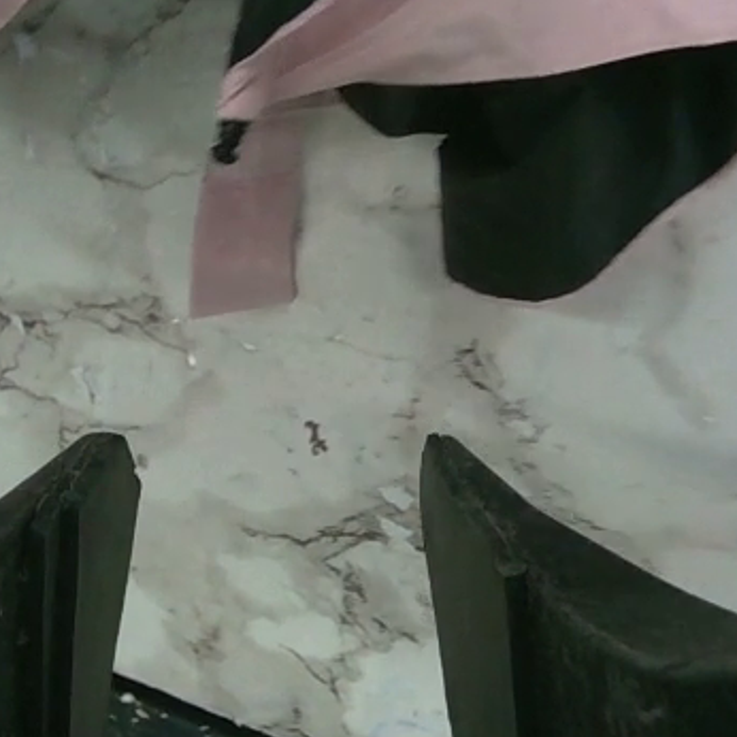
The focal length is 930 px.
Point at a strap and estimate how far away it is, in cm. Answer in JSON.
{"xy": [248, 239], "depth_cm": 24.1}
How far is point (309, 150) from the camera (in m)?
0.232
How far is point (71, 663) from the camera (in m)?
0.109
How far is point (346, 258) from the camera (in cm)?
23.4
